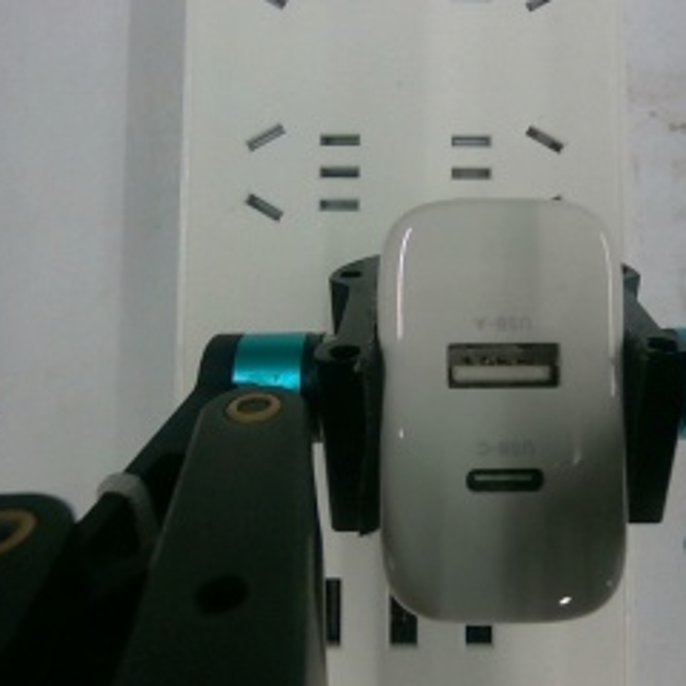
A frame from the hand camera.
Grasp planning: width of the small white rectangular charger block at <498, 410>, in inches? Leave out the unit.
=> 1.3
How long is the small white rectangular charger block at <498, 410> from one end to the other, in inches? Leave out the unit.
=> 2.4
